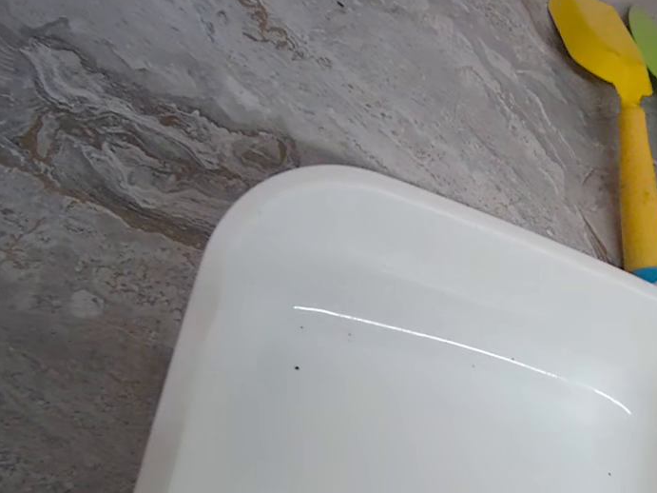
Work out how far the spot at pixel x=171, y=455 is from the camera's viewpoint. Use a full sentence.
The camera sees the spot at pixel x=171, y=455 at a depth of 17 cm.
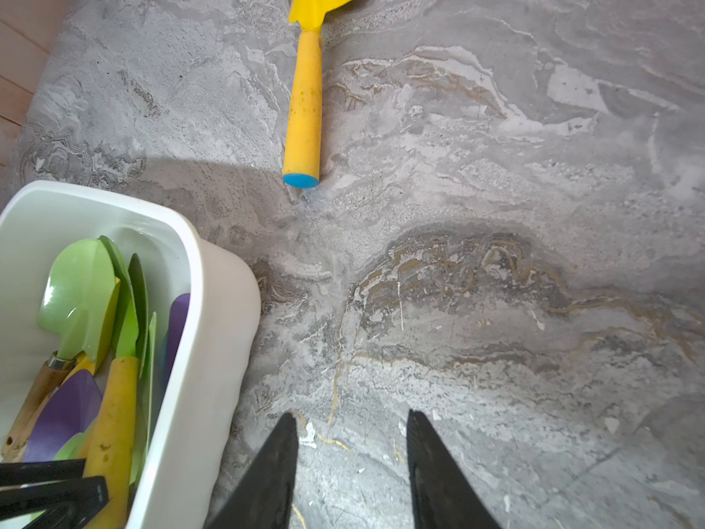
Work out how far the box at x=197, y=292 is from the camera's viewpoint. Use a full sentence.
The camera sees the box at x=197, y=292 at a depth of 14 cm.
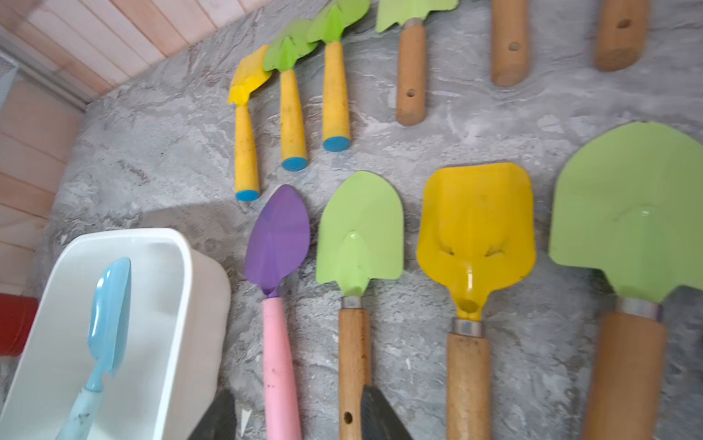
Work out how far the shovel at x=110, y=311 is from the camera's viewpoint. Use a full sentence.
The camera sees the shovel at x=110, y=311 at a depth of 21 cm.
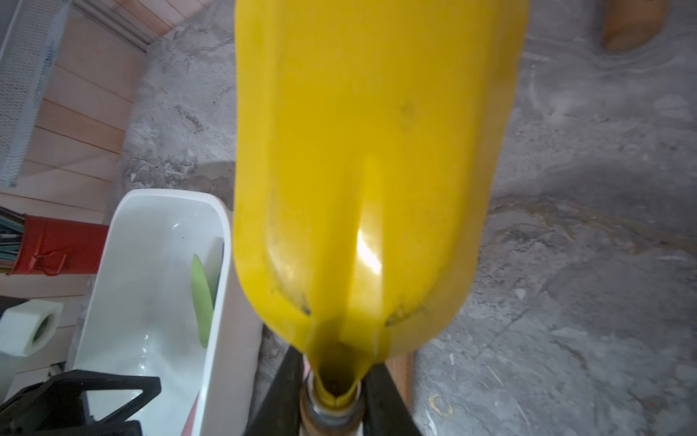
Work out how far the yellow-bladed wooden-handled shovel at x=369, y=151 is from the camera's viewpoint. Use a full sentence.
The camera sees the yellow-bladed wooden-handled shovel at x=369, y=151 at a depth of 5 cm.
